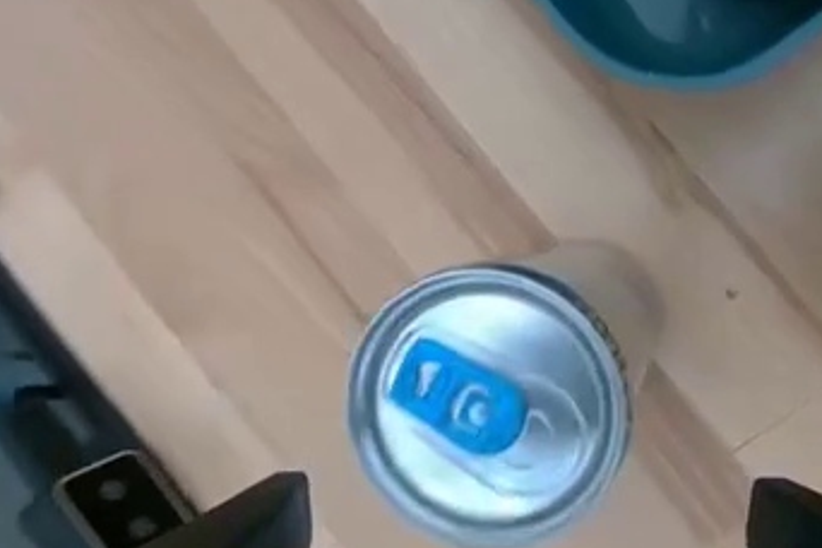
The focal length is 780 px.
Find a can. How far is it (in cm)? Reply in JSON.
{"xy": [508, 347], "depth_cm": 13.7}
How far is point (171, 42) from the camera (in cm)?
28.9
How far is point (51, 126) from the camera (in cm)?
31.1
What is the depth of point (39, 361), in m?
0.335
